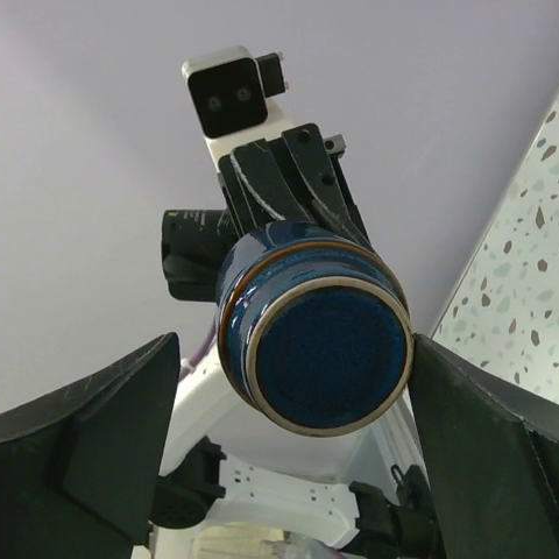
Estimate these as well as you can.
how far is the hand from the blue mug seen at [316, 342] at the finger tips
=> 0.8 in
